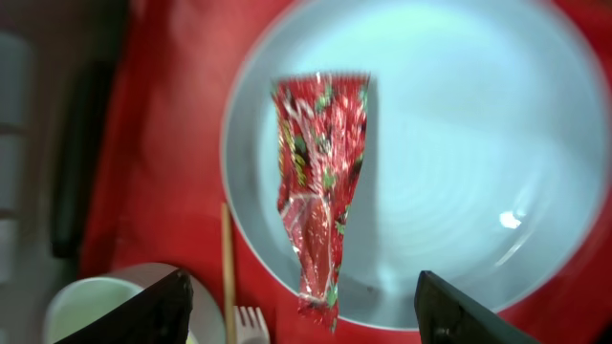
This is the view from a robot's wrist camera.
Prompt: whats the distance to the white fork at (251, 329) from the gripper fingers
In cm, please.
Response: 14.5 cm.

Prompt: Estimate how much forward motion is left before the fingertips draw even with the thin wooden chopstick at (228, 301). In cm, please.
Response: 8.3 cm.

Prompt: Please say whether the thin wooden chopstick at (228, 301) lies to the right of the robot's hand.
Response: No.

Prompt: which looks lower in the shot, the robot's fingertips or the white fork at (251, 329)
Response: The white fork at (251, 329).

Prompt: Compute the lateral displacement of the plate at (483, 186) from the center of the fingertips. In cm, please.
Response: Right 9.4 cm.

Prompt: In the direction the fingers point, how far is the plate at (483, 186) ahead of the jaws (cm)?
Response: 7.2 cm.

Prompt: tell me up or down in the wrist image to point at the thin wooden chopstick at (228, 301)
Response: Down.

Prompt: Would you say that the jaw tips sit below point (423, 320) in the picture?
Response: No.

